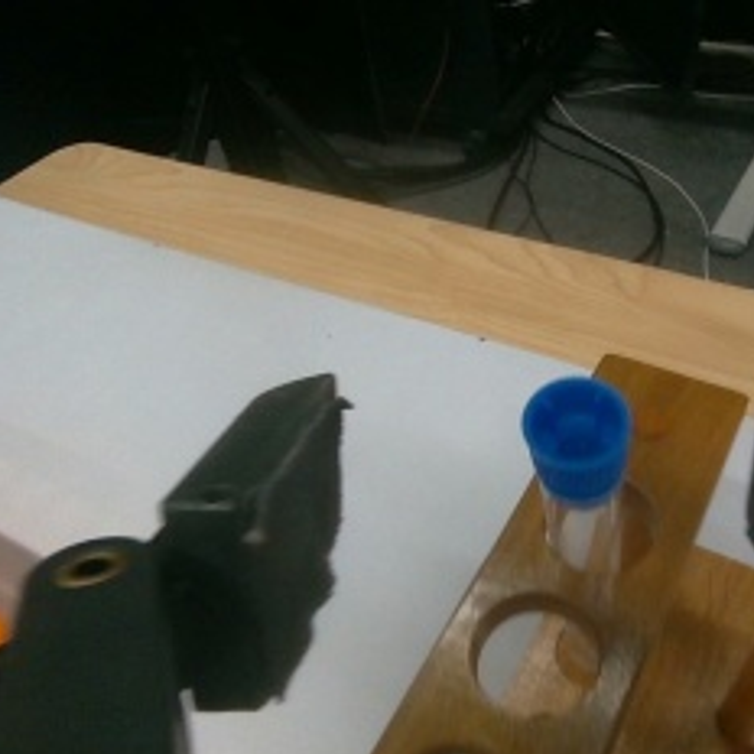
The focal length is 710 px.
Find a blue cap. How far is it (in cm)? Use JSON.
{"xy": [576, 420], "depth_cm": 11.0}
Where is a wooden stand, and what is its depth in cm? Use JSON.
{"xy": [619, 723], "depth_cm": 11.8}
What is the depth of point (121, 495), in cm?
26.6
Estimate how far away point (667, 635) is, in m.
0.195
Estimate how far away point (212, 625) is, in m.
0.071
